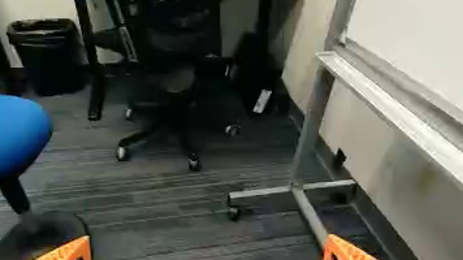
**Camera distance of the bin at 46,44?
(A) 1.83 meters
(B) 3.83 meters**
A

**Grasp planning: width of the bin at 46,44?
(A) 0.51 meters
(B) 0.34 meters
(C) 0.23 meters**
B

